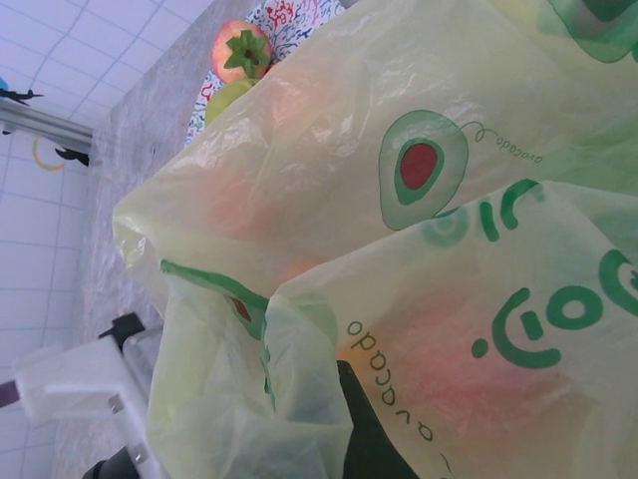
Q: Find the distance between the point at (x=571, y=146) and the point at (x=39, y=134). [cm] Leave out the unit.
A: 91
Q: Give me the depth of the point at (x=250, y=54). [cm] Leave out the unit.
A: 33
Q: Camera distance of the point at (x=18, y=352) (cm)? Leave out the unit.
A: 68
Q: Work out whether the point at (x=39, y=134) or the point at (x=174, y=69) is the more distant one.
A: point at (x=39, y=134)
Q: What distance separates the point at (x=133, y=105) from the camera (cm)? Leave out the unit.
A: 64
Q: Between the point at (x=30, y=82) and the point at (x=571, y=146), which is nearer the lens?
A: point at (x=571, y=146)
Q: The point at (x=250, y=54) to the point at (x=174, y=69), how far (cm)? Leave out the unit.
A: 27
